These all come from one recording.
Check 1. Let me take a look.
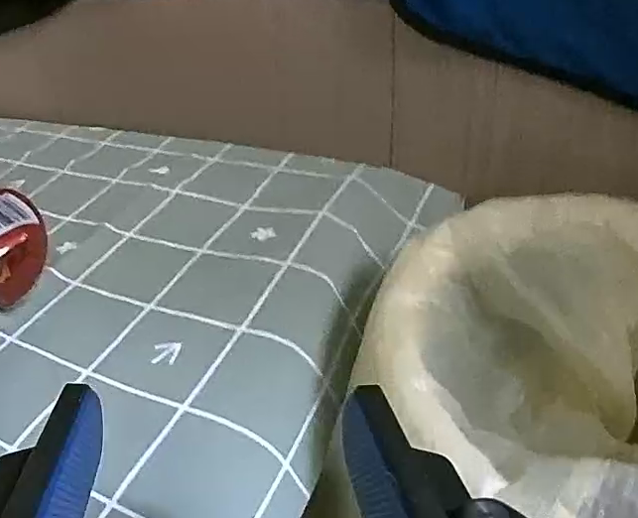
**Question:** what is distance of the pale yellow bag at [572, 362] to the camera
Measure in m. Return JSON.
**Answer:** {"result_m": 0.252}

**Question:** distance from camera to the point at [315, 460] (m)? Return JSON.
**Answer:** {"result_m": 0.228}

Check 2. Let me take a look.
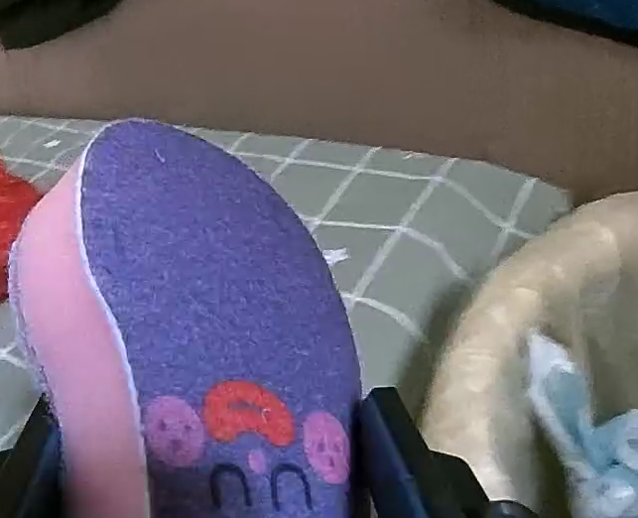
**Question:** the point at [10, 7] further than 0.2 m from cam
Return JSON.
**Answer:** {"result": true}

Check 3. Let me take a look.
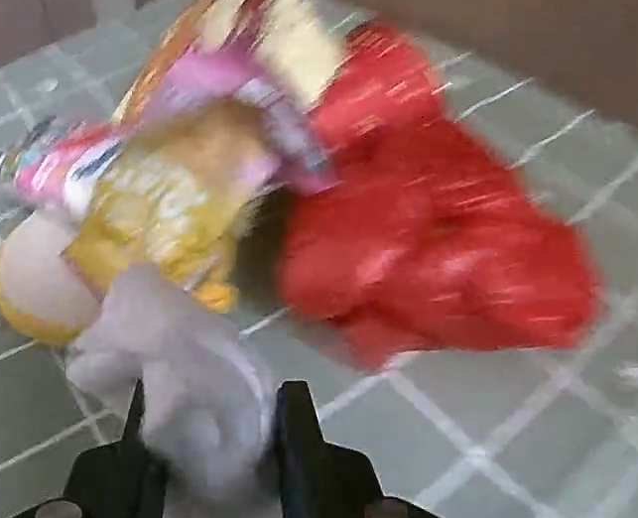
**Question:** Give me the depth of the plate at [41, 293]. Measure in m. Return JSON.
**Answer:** {"result_m": 0.220}

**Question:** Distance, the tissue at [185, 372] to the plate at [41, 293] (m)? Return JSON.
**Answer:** {"result_m": 0.158}

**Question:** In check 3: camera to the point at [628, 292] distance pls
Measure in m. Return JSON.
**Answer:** {"result_m": 0.236}

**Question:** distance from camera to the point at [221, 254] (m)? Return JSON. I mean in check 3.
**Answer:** {"result_m": 0.221}

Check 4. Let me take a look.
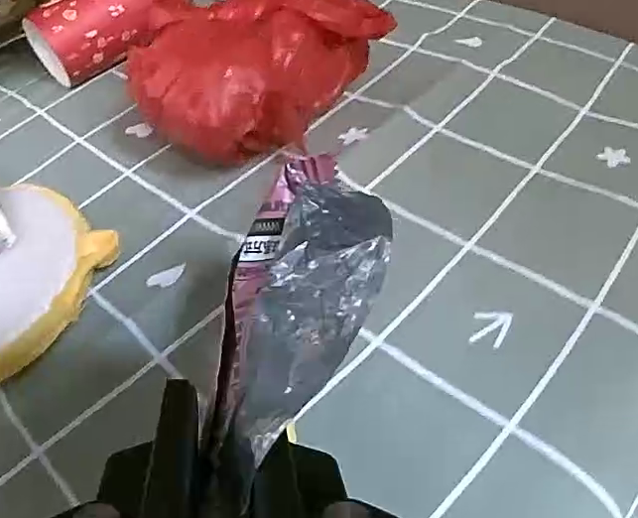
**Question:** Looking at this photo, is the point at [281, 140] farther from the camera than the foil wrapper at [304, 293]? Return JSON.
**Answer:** {"result": true}

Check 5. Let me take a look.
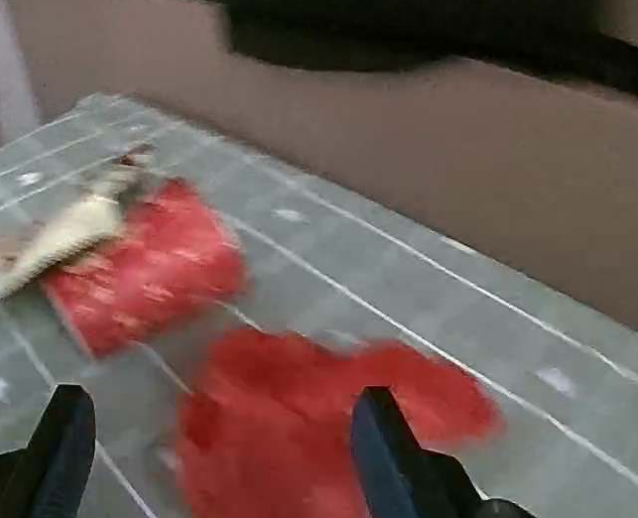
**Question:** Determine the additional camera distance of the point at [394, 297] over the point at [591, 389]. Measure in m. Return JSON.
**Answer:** {"result_m": 0.056}

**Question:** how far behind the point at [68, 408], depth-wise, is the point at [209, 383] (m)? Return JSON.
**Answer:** {"result_m": 0.098}

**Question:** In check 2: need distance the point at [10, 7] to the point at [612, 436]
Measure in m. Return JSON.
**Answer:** {"result_m": 0.515}

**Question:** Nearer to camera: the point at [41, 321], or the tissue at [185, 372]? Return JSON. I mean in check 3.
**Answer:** {"result": "tissue at [185, 372]"}

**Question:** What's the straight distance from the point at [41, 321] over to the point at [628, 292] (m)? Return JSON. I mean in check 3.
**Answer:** {"result_m": 0.238}

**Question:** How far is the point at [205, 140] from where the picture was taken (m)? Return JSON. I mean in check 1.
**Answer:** {"result_m": 0.432}

